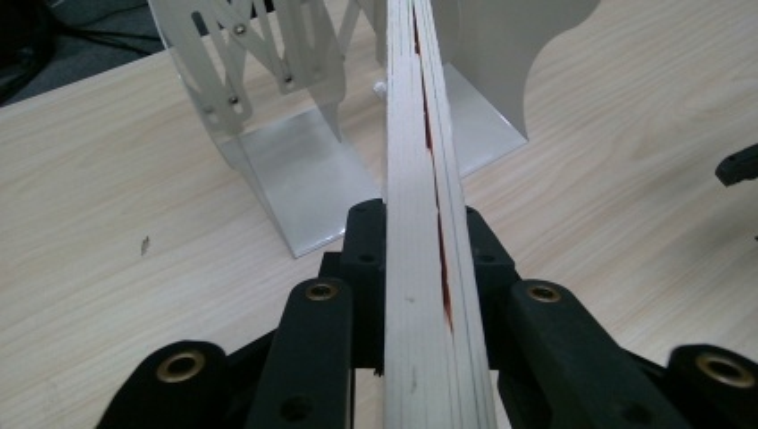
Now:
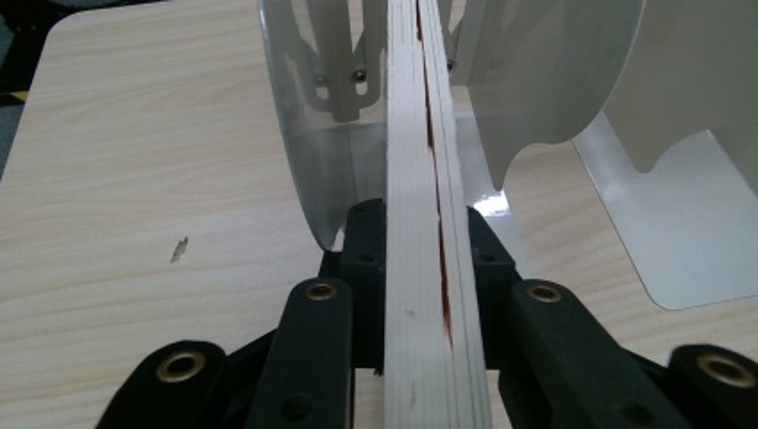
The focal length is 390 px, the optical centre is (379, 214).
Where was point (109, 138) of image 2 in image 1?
[60, 193]
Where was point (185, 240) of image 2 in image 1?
[147, 238]
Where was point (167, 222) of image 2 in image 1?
[128, 232]
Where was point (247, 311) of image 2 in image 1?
[206, 264]
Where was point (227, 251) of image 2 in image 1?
[179, 235]
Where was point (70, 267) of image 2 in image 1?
[67, 282]
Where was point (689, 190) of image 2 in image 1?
[456, 110]
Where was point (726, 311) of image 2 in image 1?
[486, 169]
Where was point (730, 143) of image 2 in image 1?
[471, 78]
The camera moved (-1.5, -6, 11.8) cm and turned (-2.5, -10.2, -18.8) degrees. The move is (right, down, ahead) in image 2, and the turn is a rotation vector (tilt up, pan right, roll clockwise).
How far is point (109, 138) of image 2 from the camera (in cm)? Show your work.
Match in image 1: (60, 193)
Lens distortion: small
Without the rotation = (60, 193) rotated by (2.5, 10.2, 18.8) degrees = (182, 99)
Shift in x = 182 - 109 = 73 px
Pixels from centre = 182 - 379 = -197 px
Depth = (focal length * move right - pixels from centre * move ahead) / shift = (390 * (-1.5) - (-197) * 11.8) / 73 = (-585 - (-2324.6)) / 73 = 1739.6 / 73 = 23.8 cm
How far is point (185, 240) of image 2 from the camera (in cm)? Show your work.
Match in image 1: (147, 238)
Lens distortion: small
Without the rotation = (147, 238) rotated by (2.5, 10.2, 18.8) degrees = (238, 161)
Shift in y = 161 - 240 = -79 px
Pixels from centre = 161 - 214 = -53 px
Depth = (focal length * move down - pixels from centre * move ahead) / shift = (390 * (-6) - (-53) * 11.8) / (-79) = (-2340 - (-625.4)) / (-79) = -1714.6 / (-79) = 21.7 cm
